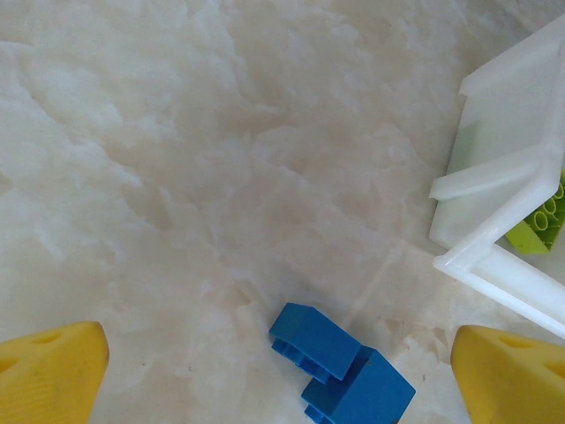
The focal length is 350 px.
### If I wanted my jaws lined up with the lime green studded plastic brick, how far would I slide sideways? (in inches) Round it. Digits only. Positive means right.
7

### What is the depth gap between the gripper fingertips and the lime green studded plastic brick, along the approach direction only? (in inches) Round it. Digits only.
5

